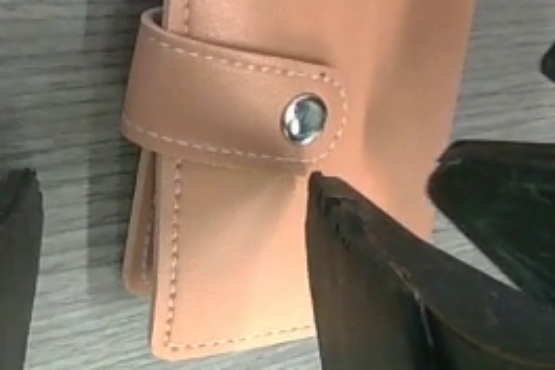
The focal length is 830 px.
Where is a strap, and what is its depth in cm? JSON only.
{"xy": [209, 101], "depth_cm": 14.6}
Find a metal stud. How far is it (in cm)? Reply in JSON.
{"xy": [305, 112], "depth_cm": 15.4}
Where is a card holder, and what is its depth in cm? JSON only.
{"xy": [301, 49], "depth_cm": 15.3}
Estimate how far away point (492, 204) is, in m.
0.140
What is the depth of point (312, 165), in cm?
16.0
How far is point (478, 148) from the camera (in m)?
0.146
